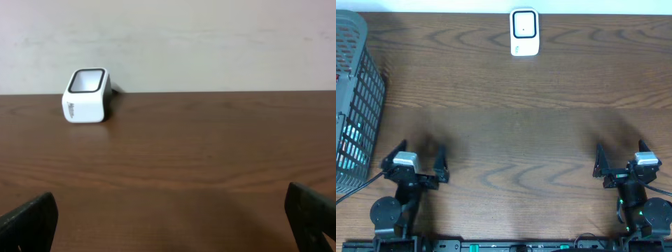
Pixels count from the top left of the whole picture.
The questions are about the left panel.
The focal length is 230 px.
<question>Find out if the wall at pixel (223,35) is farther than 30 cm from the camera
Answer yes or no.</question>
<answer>Yes.</answer>
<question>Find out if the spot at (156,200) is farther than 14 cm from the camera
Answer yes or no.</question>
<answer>Yes.</answer>
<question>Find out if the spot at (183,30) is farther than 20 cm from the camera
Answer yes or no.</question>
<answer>Yes.</answer>
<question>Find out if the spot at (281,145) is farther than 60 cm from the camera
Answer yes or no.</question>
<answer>No.</answer>
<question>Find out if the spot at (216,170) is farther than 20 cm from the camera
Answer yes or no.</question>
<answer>Yes.</answer>
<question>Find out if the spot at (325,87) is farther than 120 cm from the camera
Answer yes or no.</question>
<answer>No.</answer>
